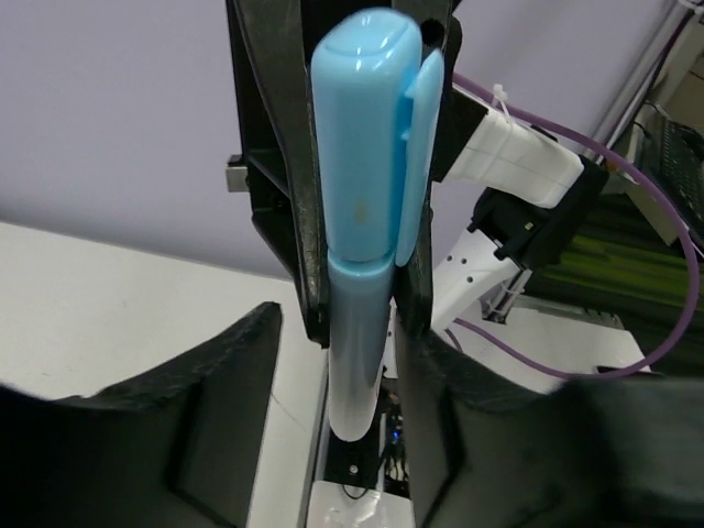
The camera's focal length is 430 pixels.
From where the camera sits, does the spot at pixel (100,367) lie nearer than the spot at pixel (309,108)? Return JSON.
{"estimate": false}
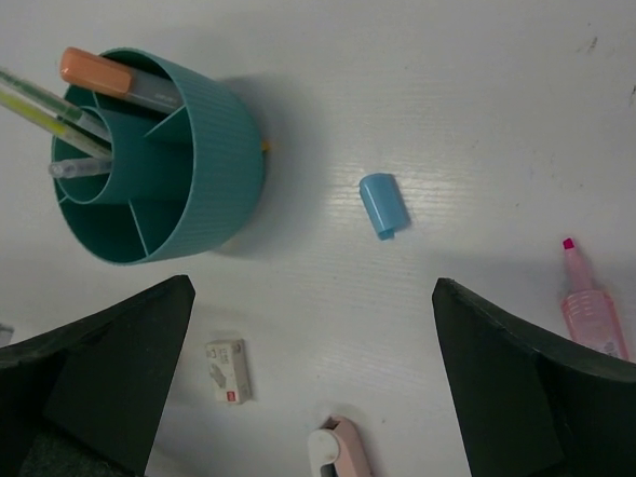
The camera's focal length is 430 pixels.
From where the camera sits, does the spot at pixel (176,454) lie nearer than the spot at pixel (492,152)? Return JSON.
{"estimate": false}
